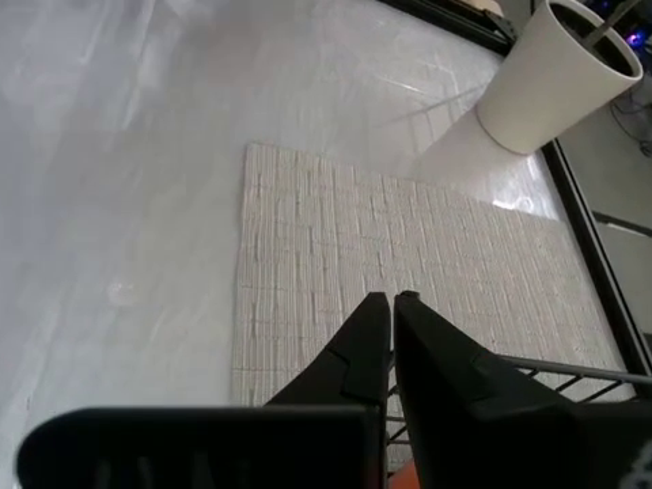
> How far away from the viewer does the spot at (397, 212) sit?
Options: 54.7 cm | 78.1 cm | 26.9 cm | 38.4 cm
38.4 cm
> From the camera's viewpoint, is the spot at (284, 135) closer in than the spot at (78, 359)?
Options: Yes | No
No
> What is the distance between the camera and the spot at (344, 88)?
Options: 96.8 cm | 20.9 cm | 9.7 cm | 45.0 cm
45.0 cm
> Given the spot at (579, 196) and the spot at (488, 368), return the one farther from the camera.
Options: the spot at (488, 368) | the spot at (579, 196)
the spot at (579, 196)
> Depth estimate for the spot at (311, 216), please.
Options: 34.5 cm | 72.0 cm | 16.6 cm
34.5 cm
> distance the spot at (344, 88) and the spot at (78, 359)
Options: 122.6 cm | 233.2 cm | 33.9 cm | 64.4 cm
33.9 cm
